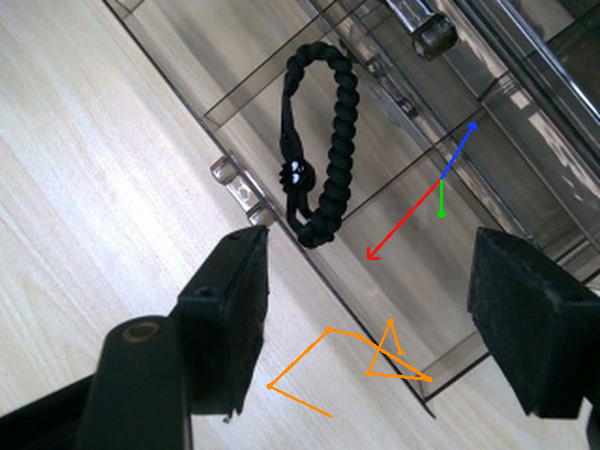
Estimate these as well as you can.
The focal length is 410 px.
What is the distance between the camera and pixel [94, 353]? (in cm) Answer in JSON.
{"value_cm": 22.5}
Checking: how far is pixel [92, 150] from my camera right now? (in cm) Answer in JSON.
{"value_cm": 23.3}
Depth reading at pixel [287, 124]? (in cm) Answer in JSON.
{"value_cm": 17.9}
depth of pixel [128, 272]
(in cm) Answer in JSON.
{"value_cm": 22.6}
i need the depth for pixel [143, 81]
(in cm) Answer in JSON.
{"value_cm": 23.3}
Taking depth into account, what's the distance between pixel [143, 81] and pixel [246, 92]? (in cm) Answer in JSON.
{"value_cm": 5.9}
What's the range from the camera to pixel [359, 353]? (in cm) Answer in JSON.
{"value_cm": 20.9}
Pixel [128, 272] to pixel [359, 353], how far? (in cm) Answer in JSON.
{"value_cm": 13.0}
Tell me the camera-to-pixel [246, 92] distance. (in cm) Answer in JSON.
{"value_cm": 22.5}
